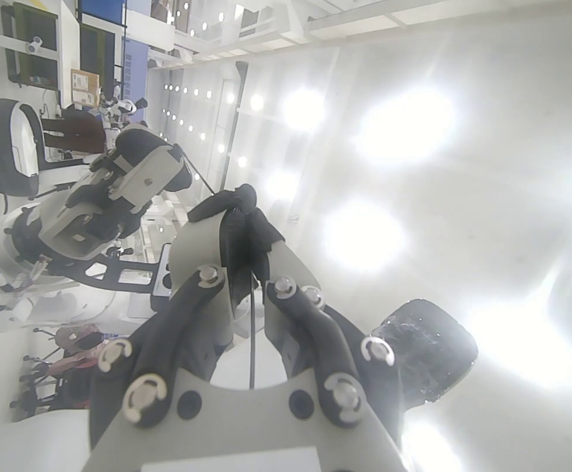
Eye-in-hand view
depth check: point (214, 80) vs point (305, 224), which is farther
I'd go with point (214, 80).
If you measured from the camera, how much farther would point (539, 385) be than point (36, 268)? Round it.
2.8 m, approximately.
What distance separates point (221, 141) from the camera? Round it.
About 6.4 m.
How distant is point (305, 224) from point (238, 159)? Round it.
~2.5 m
From where this photo was taken, how far away is point (238, 159)? Round it.
Roughly 6.2 m.
What is the distance between the camera and point (56, 391)? Round it.
Roughly 2.9 m.
